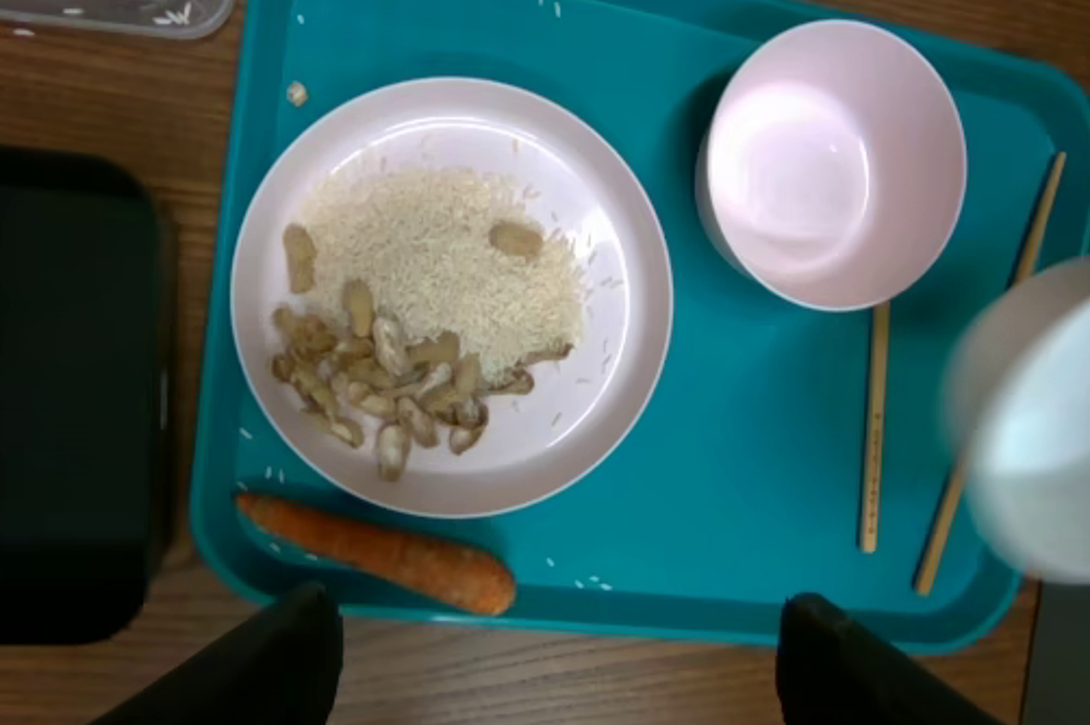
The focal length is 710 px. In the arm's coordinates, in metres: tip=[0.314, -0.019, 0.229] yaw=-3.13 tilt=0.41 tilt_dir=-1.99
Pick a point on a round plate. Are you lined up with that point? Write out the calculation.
Round plate: pixel (446, 122)
Spot straight below the gripper: (470, 405)
Gap right in the image ≈ -0.011 m
Gap up in the image ≈ 0.121 m
Image right, in the arm's axes = (cos(yaw), sin(yaw)) = (cos(-3.13), sin(-3.13)) = (-1.000, -0.012)
Image up, in the arm's axes = (-sin(yaw), cos(yaw)) = (0.012, -1.000)
Move = gap right × image right + gap up × image up = -0.011 × (-1.000, -0.012) + 0.121 × (0.012, -1.000) = (0.012, -0.121) m
Target = tip + move = (0.314, -0.019) + (0.012, -0.121) = (0.326, -0.140) m
Distance to move = √(0.012² + (-0.121)²) = 0.122 m
Lined up (within 0.02 m)? 0.122 ≥ 0.02, so no
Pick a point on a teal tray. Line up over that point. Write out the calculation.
Teal tray: pixel (706, 522)
Spot straight below the gripper: (470, 405)
Gap right in the image ≈ 0.117 m
Gap up in the image ≈ -0.062 m
Image right, in the arm's axes = (cos(yaw), sin(yaw)) = (cos(-3.13), sin(-3.13)) = (-1.000, -0.012)
Image up, in the arm's axes = (-sin(yaw), cos(yaw)) = (0.012, -1.000)
Move = gap right × image right + gap up × image up = 0.117 × (-1.000, -0.012) + (-0.062) × (0.012, -1.000) = (-0.118, 0.061) m
Target = tip + move = (0.314, -0.019) + (-0.118, 0.061) = (0.196, 0.042) m
Distance to move = √((-0.118)² + 0.061²) = 0.133 m
Lined up to begin with (within 0.02 m)? 0.133 ≥ 0.02, so no
